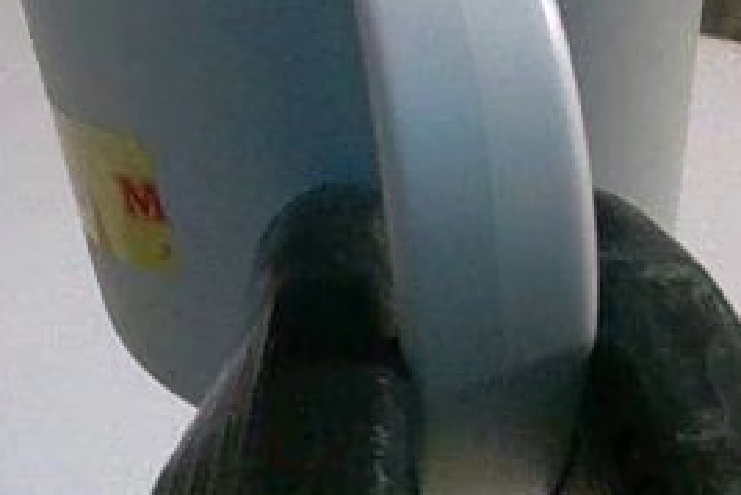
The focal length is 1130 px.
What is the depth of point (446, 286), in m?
0.067
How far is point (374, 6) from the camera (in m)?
0.073
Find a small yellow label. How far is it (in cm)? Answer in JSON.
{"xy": [128, 225], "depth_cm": 12.4}
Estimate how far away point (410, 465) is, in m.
0.062
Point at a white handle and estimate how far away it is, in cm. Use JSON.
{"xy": [485, 164], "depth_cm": 6.6}
